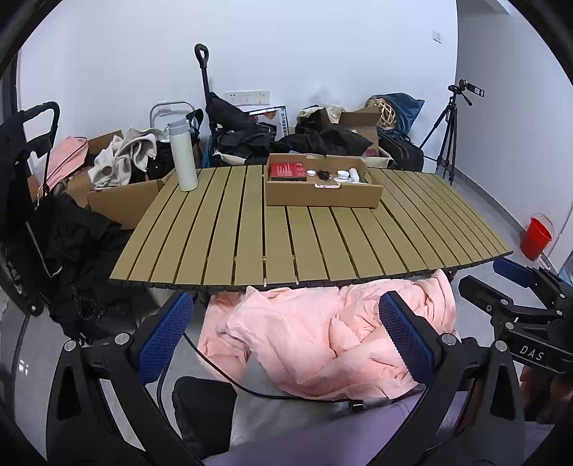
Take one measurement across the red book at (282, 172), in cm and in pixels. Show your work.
Physical size ≈ 10.7 cm
Endpoints: (269, 172), (306, 172)
Size in pixels = 306 - 269 = 37 px
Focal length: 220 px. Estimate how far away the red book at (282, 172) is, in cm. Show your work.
Distance = focal length × physical size / size in pixels = 220 × 10.7 / 37 = 63.6 cm
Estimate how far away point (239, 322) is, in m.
0.287
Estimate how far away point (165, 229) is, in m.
0.488
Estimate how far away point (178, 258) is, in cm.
41.9
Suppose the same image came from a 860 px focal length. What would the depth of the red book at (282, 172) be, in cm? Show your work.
Distance = focal length × physical size / size in pixels = 860 × 10.7 / 37 = 248.7 cm
